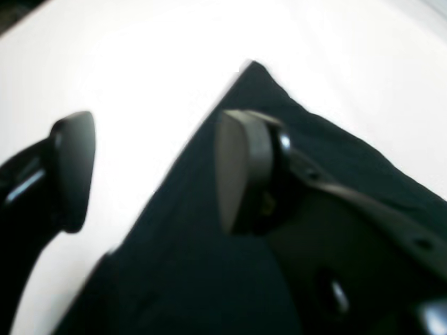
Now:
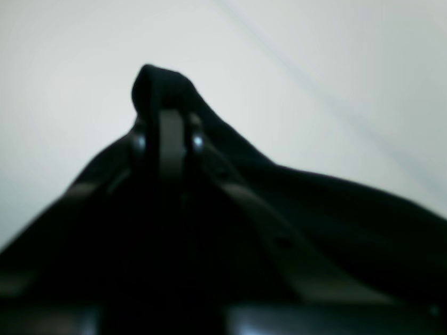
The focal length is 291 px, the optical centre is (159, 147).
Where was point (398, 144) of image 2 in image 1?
[409, 164]
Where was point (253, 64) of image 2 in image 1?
[317, 77]
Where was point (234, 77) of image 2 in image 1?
[302, 83]
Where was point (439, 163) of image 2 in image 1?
[435, 186]
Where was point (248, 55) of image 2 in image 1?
[315, 70]
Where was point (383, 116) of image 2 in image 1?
[403, 142]
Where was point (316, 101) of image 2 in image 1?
[357, 117]
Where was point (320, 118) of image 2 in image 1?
[357, 130]
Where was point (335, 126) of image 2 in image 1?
[366, 139]
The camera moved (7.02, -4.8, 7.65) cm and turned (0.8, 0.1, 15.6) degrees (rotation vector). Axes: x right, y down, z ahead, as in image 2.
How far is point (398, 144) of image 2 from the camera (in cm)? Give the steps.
In image 1: (409, 164)
Lens distortion: small
With the camera's turn undone = (409, 164) rotated by (-0.8, -0.1, -15.6) degrees = (404, 100)
Disparity in y = 100 - 144 = -44 px
Pixels from centre = 100 - 147 = -47 px
Depth = (focal length × move down - pixels from centre × move ahead) / disparity = (291 × (-4.8) - (-47) × 7.65) / (-44) = (-1396.8 - (-359.55)) / (-44) = -1037.25 / (-44) = 23.6 cm
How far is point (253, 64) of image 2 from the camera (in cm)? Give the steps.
In image 1: (317, 77)
Lens distortion: small
With the camera's turn undone = (317, 77) rotated by (-0.8, -0.1, -15.6) degrees = (292, 42)
Disparity in x = 292 - 253 = 39 px
Pixels from centre = 292 - 159 = 133 px
Depth = (focal length × move right - pixels from centre × move ahead) / disparity = (291 × 7.02 - 133 × 7.65) / 39 = (2042.82 - 1017.45) / 39 = 1025.37 / 39 = 26.3 cm
